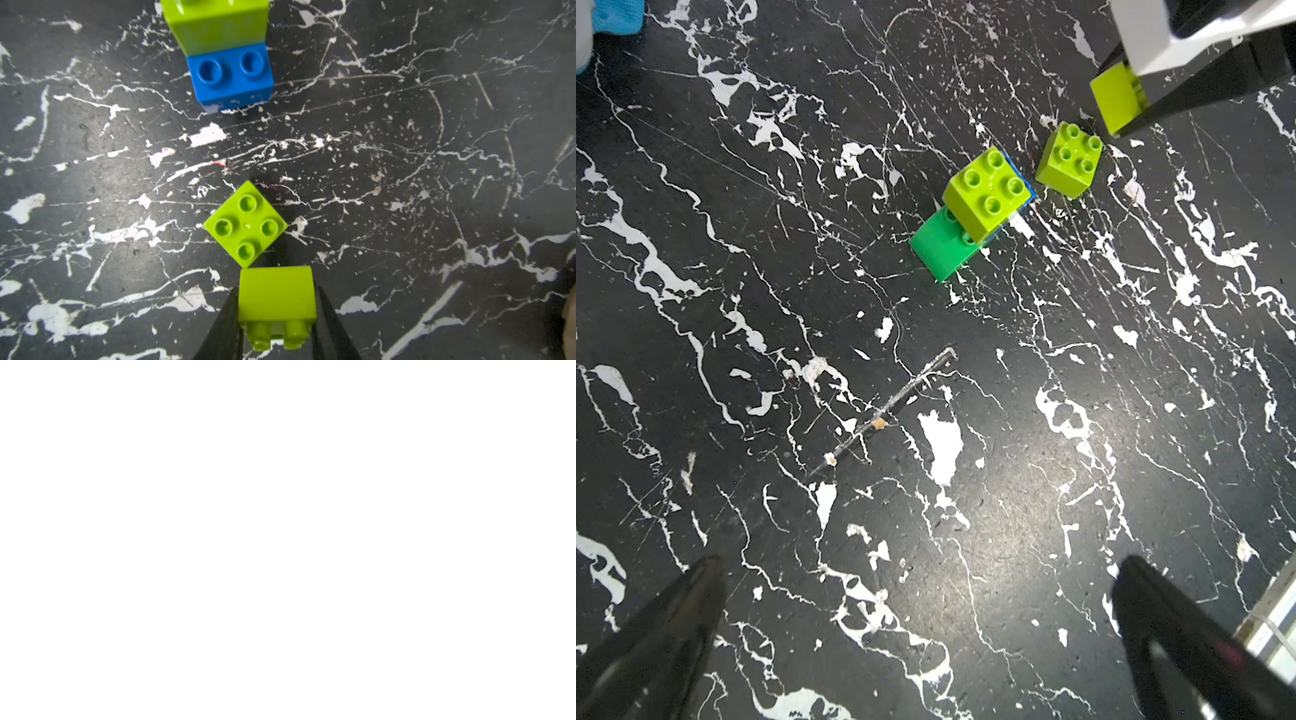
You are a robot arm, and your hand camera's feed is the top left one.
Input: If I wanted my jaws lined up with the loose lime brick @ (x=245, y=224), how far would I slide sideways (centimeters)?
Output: left: 1.8 centimeters
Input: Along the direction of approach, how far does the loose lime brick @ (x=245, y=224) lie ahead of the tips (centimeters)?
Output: 2.1 centimeters
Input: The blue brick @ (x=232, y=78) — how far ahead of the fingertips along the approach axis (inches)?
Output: 1.0 inches
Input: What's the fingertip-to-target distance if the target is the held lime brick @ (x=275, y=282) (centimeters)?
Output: 1.8 centimeters
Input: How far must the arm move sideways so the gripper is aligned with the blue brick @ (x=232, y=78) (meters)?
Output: left: 0.020 meters
